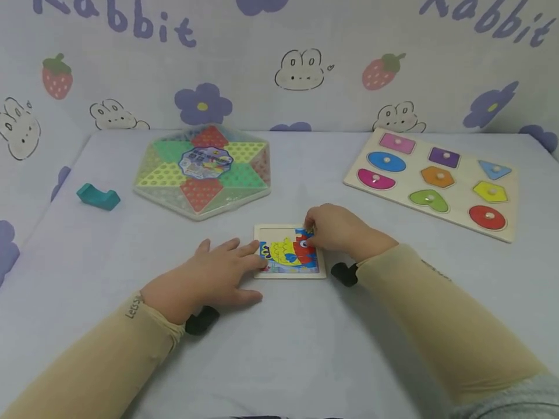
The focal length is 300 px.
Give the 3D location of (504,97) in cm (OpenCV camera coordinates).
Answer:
(48.6, -27.0, 68.5)

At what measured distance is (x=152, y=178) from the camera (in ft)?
1.852

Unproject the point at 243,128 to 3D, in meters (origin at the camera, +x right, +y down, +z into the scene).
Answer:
(-0.082, -0.203, 0.677)

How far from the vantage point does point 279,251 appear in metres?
0.487

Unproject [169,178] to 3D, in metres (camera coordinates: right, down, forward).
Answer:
(-0.210, -0.065, 0.566)

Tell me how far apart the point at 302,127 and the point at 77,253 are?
0.527 meters

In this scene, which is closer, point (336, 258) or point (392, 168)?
point (336, 258)

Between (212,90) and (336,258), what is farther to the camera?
(212,90)

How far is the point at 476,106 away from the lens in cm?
68.6

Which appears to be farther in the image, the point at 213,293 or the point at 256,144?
the point at 256,144

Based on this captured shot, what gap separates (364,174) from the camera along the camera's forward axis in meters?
0.612

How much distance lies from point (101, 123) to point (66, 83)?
11.8 centimetres

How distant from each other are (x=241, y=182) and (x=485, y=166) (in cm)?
50.4

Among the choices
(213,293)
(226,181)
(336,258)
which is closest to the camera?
(213,293)

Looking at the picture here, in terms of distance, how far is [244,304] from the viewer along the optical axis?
40.7cm

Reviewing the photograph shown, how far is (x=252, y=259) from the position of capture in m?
0.431

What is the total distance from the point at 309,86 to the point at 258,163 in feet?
0.660

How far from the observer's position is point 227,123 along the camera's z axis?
68.0 centimetres

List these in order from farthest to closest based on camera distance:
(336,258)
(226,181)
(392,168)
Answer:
(392,168)
(226,181)
(336,258)

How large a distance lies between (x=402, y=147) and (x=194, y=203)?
1.509 feet

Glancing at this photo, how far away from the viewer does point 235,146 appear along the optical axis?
2.091 feet

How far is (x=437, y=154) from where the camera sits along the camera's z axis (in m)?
0.665

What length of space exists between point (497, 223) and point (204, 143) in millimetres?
573
